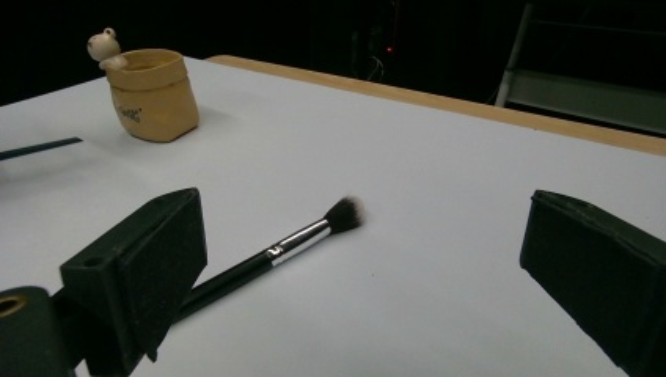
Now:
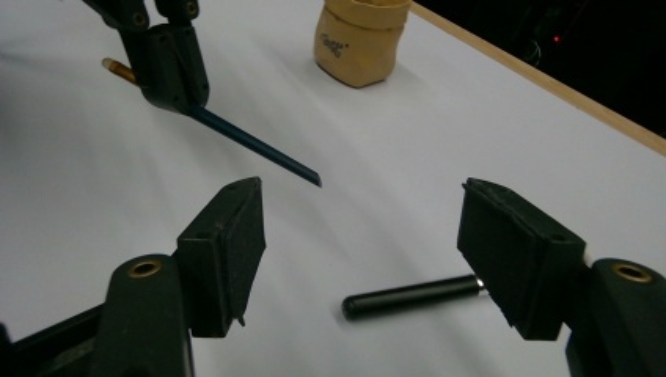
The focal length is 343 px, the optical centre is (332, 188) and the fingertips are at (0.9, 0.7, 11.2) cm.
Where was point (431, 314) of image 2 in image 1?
[244, 295]
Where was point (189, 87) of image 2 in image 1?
out of view
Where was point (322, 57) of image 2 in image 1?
[128, 126]
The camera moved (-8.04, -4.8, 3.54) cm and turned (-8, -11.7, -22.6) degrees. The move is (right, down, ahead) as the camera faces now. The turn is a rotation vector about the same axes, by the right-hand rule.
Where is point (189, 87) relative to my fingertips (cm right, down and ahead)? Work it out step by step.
Same point in image 1: out of view, so can't triangulate
Depth by eye ≈ 17.0 cm
Right of the camera = (x − centre x) × depth ÷ focal length = (189 − 332) × 17.0 ÷ 343 = -7.1 cm
Down from the camera = (y − centre y) × depth ÷ focal length = (87 − 188) × 17.0 ÷ 343 = -5.0 cm
Offset = (right, down, depth) − fingertips = (-7.1, -5.0, 17.0) − (0.9, 0.7, 11.2) = (-8.0, -5.7, 5.8) cm
Between the fingers? no
